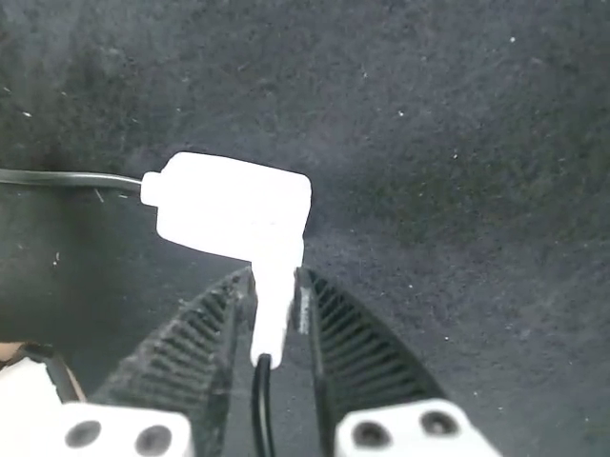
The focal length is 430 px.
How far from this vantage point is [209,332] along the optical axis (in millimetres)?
102

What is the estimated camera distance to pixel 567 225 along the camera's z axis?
0.517 feet

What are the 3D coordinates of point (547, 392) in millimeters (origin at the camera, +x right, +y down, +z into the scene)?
(117, 80, 204)

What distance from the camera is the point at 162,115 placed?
5.58 inches

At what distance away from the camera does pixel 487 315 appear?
0.18 meters

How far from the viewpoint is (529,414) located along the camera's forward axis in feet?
0.70

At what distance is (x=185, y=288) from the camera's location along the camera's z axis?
18.1 centimetres

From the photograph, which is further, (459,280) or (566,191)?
(459,280)

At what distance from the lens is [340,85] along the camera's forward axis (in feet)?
0.44

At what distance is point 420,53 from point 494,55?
2.2cm

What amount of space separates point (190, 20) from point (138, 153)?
48 mm

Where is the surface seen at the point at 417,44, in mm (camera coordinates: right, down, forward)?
(35, -53, 128)

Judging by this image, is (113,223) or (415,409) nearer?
(415,409)

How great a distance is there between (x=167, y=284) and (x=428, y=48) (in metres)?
0.13

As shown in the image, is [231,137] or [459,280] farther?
[459,280]

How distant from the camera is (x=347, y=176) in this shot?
0.15 metres

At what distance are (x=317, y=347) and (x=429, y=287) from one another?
9.0cm
